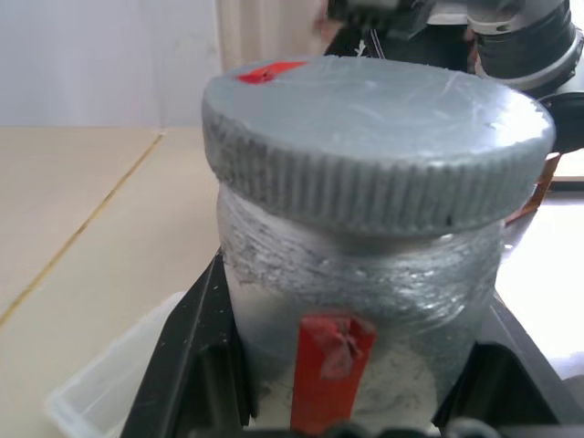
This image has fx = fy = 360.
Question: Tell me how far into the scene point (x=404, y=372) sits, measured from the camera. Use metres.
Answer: 0.058 metres

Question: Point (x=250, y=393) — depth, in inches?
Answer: 2.6 inches

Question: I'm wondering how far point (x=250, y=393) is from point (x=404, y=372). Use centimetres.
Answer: 2.9 centimetres

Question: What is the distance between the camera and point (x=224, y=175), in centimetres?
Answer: 5.7 centimetres

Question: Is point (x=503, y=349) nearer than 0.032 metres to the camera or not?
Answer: nope

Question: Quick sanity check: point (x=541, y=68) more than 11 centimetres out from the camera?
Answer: yep

